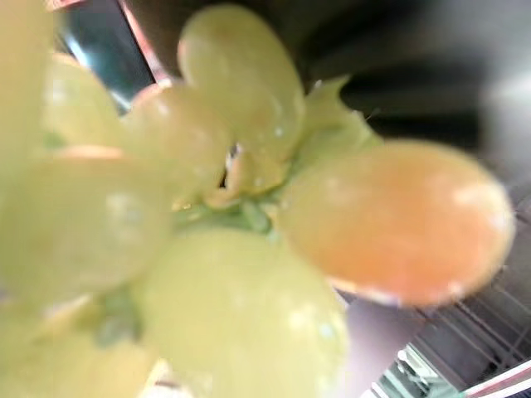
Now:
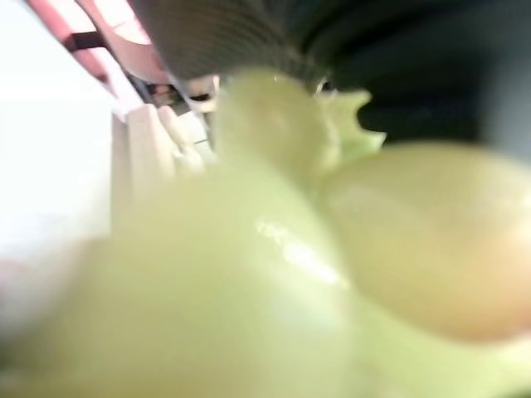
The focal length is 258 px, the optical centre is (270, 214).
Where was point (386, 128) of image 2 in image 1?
on the gripper
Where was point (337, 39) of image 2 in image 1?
on the gripper
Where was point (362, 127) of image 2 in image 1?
on the gripper
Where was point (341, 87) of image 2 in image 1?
on the gripper
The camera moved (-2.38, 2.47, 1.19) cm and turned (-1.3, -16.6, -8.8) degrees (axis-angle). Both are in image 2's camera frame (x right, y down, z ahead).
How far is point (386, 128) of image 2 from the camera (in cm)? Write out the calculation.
Same point in image 1: it moves with the camera, so can't triangulate
Depth ≈ 7.1 cm
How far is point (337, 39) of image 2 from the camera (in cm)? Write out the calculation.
Same point in image 1: it moves with the camera, so can't triangulate
Depth ≈ 5.9 cm
